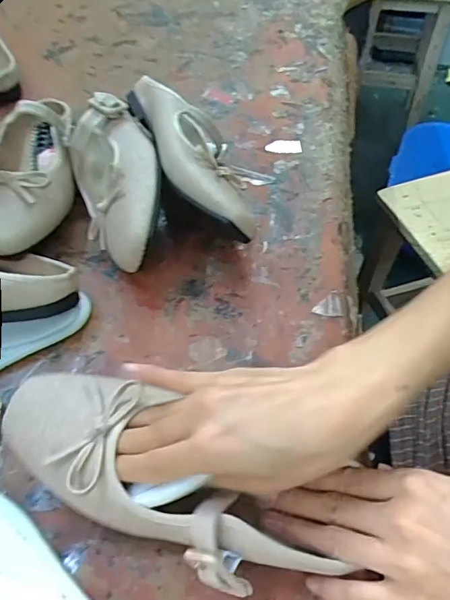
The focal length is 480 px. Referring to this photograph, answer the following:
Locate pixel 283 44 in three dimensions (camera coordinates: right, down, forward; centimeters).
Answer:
(8.5, -37.0, 69.1)

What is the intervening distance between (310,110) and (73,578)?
53.3 cm

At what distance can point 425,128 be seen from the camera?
1.397 metres

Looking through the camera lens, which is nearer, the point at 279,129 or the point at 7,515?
the point at 7,515

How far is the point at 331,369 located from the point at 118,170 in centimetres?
25.2

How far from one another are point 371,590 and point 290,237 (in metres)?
0.298

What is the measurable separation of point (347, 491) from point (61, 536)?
0.597 feet

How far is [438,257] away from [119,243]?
0.511 m

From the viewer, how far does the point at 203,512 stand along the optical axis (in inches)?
10.40

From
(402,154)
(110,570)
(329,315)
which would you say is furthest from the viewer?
(402,154)

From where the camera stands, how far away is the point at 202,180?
38.5 cm

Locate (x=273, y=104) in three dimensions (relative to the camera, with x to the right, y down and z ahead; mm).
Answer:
(60, -245, 596)

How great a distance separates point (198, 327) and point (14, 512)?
184 mm

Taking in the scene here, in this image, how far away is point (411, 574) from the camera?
9.21 inches

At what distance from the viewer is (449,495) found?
0.812 feet

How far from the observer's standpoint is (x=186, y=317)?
1.329 feet

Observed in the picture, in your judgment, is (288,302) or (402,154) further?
(402,154)

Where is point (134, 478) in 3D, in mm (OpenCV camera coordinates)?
(-53, 104, 277)

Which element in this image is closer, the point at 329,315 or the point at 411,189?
the point at 329,315

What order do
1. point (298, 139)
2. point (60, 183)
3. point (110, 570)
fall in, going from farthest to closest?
point (298, 139) → point (60, 183) → point (110, 570)

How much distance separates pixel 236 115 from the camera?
58.3 centimetres

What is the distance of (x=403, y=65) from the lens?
1.939 meters

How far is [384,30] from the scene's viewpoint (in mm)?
1719
